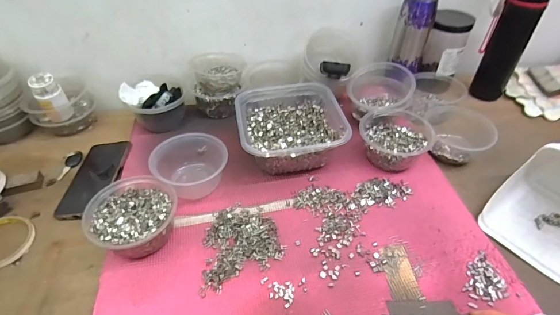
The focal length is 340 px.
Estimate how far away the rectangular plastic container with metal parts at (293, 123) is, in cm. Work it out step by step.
Edges: (238, 131), (352, 131)
True size ≈ 20.1 cm
Apparent size = 352 − 238 = 114 px
Depth = focal length × true size ÷ apparent size = 340 × 20.1 ÷ 114 = 59.9 cm
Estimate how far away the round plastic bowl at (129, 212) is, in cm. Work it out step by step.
Edges: (81, 217), (174, 216)
True size ≈ 12.7 cm
Apparent size = √((174 − 81)² + (217 − 216)²) = 93 px
Depth = focal length × true size ÷ apparent size = 340 × 12.7 ÷ 93 = 46.4 cm
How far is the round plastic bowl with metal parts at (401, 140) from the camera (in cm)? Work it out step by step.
Edges: (360, 135), (435, 135)
True size ≈ 12.9 cm
Apparent size = 435 − 360 = 75 px
Depth = focal length × true size ÷ apparent size = 340 × 12.9 ÷ 75 = 58.5 cm
